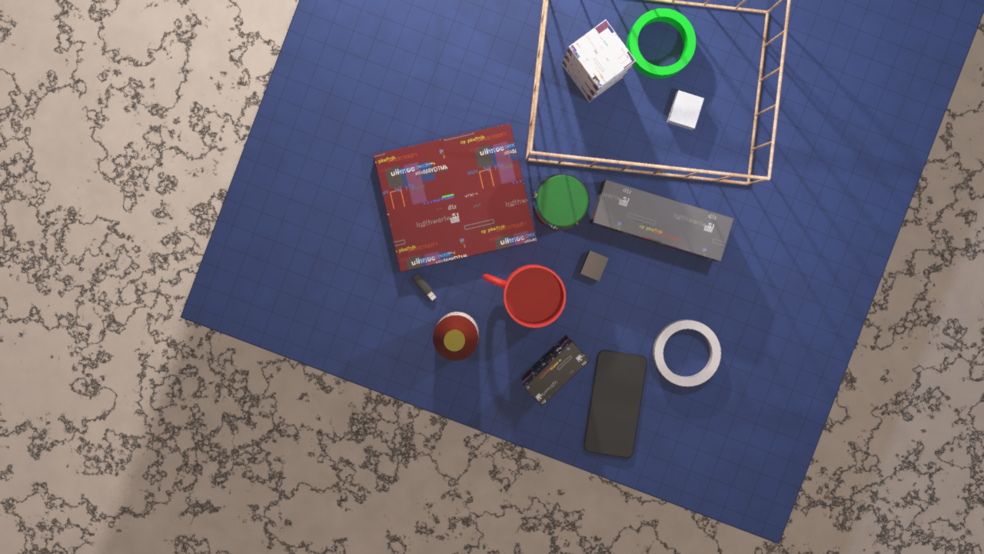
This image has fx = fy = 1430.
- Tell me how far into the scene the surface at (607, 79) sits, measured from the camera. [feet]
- 6.6 ft
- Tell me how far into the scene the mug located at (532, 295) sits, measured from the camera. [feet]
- 7.2 ft
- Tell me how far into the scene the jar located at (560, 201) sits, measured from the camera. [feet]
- 6.9 ft
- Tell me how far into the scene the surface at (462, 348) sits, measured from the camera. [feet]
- 6.7 ft
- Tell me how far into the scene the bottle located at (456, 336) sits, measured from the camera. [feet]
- 6.7 ft
